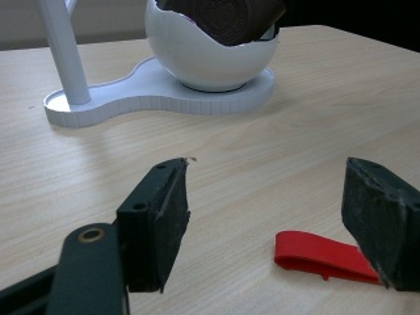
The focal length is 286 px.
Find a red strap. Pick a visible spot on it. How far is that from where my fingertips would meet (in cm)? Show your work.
Where the fingertips would meet: pixel (267, 176), depth ≈ 11.4 cm
Red strap: pixel (319, 254), depth ≈ 14.8 cm
Forward = object depth − fingertip depth = 14.8 − 11.4 = 3.4 cm
Right of the fingertips ≈ 3.0 cm
Down from the fingertips ≈ 4.3 cm
Straight-line distance = √(forward² + right² + down²) = √(3.4² + 3.0² + 4.3²) = 6.2 cm
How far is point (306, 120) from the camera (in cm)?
29.5
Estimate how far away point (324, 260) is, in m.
0.146
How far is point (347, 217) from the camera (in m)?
0.099
